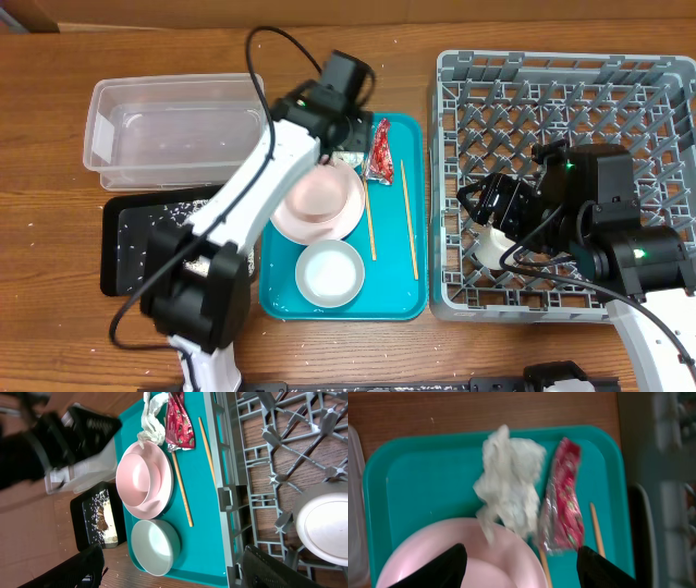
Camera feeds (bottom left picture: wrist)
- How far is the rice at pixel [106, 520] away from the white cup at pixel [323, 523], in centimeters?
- 53.0 centimeters.
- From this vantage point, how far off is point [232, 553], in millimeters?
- 209 millimeters.
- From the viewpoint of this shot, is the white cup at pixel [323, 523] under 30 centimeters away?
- Yep.
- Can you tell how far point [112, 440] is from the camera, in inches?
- 19.6 inches.
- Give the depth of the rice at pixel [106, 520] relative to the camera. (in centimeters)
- 55.1 centimeters.
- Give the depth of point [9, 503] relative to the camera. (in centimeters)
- 76.4 centimeters.
